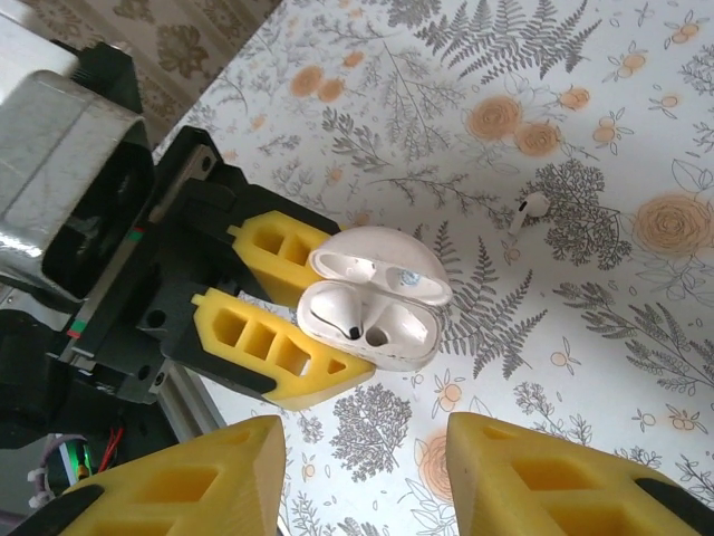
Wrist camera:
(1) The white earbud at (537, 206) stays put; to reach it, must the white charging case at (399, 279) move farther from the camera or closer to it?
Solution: farther
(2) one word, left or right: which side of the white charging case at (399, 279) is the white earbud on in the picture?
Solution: right
